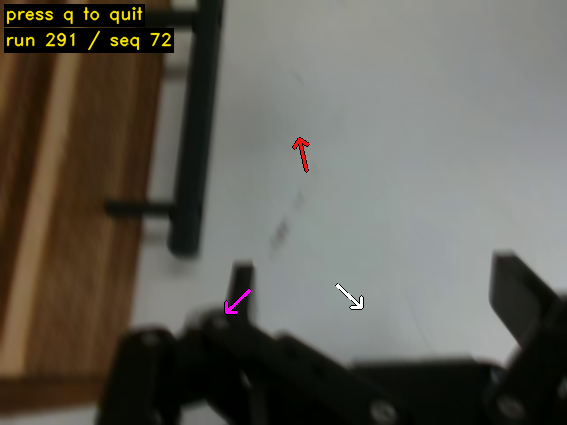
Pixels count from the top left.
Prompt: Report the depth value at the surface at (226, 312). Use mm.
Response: 137 mm

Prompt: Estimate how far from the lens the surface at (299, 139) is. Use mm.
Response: 372 mm

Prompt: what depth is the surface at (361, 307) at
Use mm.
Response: 333 mm

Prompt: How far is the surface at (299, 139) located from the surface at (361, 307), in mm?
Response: 123 mm

